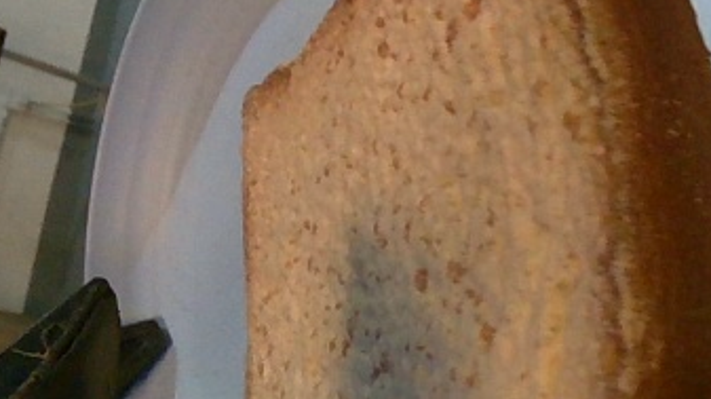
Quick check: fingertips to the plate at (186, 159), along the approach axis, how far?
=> About 164 millimetres, forward only.
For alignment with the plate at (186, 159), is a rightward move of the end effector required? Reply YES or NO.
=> NO.
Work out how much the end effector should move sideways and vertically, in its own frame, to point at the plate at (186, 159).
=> Go 79 millimetres left and 82 millimetres down.
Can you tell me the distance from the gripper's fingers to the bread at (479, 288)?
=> Close to 5 millimetres.
